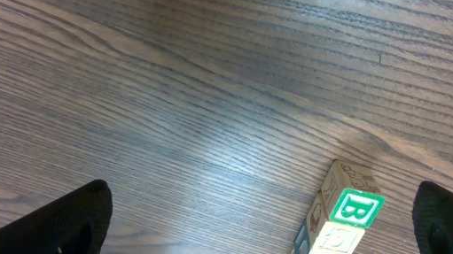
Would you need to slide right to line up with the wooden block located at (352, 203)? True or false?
true
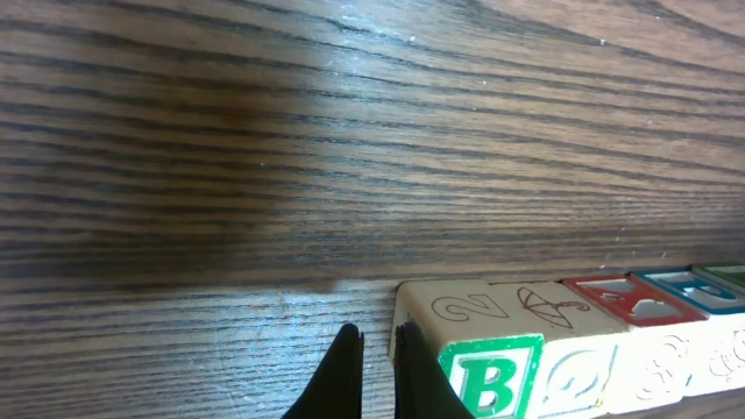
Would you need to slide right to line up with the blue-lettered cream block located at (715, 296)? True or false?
true
